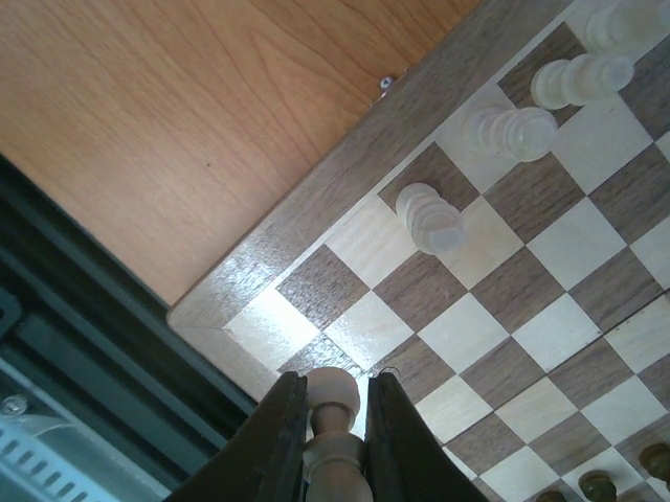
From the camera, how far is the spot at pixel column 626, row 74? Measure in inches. The spot at pixel column 626, row 74 sits about 4.5in away.
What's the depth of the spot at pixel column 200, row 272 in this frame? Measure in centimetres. That's 21.0cm.
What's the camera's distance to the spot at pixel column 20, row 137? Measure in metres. Depth: 0.191m.
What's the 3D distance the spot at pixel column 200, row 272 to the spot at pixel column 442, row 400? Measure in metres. Around 0.136m, point to point.
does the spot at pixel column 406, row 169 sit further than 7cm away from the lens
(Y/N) Y.
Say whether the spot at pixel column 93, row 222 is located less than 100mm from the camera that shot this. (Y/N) N.
